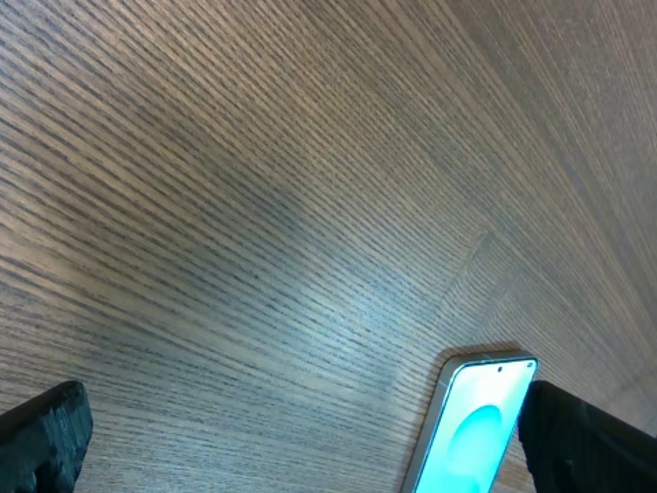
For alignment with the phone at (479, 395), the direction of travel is right.
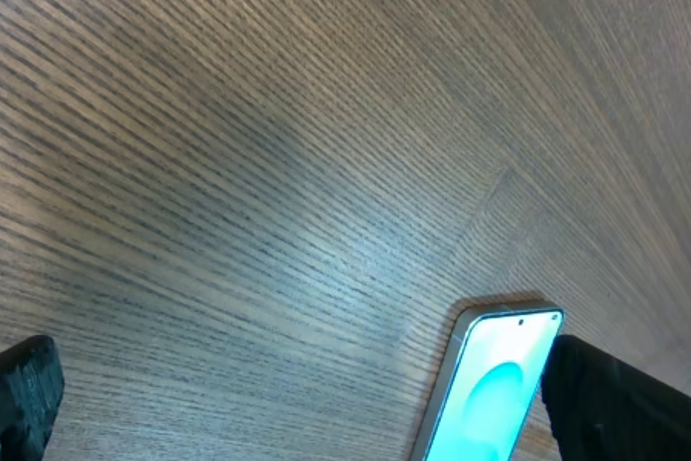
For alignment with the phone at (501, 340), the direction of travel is right.
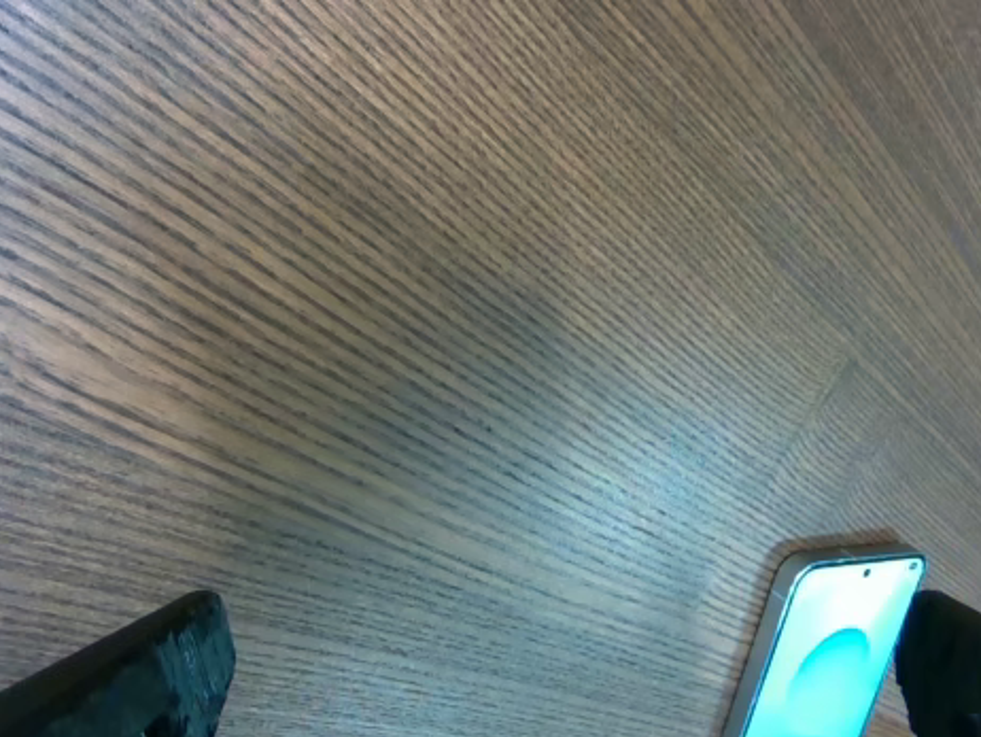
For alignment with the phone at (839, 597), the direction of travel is right.
